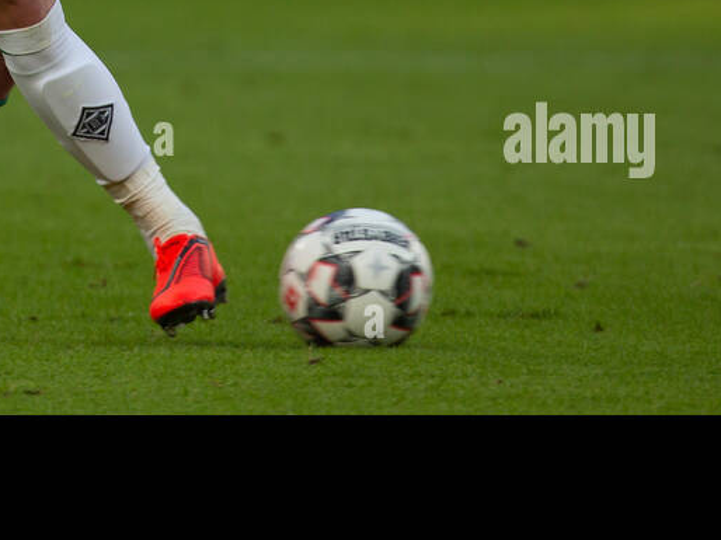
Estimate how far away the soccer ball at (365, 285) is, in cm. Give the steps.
Edge pixels: (279, 277), (433, 277)
Real span ≈ 27.8 cm
Span in pixels = 433 - 279 = 154 px
Focal length ≈ 5600 px
Distance = focal length * real span / span in pixels = 5600 * 27.8 / 154 = 1010.9 cm
